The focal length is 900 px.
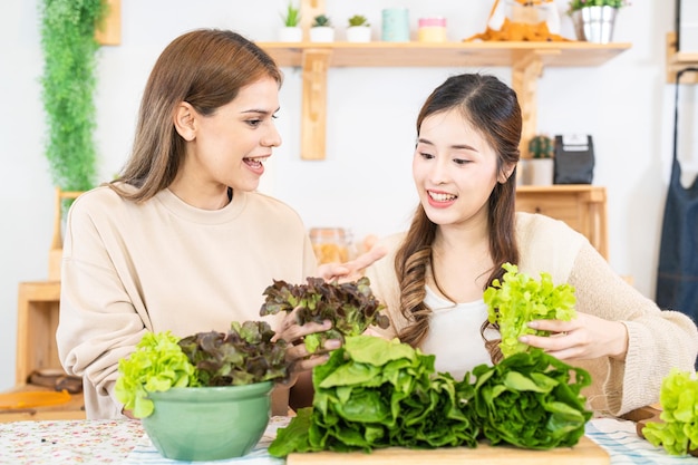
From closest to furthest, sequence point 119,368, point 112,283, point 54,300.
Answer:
point 119,368 < point 112,283 < point 54,300

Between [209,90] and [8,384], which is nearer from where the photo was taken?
[209,90]

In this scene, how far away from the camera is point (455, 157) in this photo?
205cm

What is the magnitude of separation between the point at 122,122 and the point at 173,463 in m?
2.84

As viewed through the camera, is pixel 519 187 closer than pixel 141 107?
No

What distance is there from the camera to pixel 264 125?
7.10 ft

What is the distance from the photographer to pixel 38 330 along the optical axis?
147 inches

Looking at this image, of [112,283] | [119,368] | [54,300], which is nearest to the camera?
[119,368]

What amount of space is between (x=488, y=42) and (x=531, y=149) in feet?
1.71

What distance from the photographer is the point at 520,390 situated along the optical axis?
1.33 meters

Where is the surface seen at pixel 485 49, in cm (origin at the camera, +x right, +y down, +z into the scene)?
(57, -76, 374)

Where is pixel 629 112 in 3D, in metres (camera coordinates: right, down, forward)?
(1.26, -0.54, 4.05)

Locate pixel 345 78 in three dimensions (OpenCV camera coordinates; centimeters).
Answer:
(-2, -68, 400)

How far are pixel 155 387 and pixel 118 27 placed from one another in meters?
2.95

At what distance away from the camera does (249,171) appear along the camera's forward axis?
85.5 inches

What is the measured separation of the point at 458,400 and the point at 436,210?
75 centimetres

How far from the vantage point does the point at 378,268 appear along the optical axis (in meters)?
2.30

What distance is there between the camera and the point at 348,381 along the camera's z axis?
4.27 ft

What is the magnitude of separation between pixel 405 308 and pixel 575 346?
60cm

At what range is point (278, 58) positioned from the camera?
12.6 ft

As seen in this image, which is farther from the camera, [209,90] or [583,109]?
[583,109]

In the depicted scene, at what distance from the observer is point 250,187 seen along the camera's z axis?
2182 mm

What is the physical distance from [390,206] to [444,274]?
1830 mm
